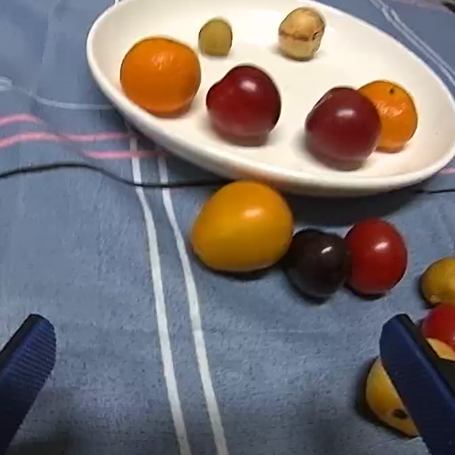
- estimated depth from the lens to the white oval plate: 32.4 centimeters.
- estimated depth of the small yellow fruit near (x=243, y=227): 15.7 centimeters.
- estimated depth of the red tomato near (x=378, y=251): 16.4 centimeters.
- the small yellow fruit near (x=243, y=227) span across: 3.9 centimeters.
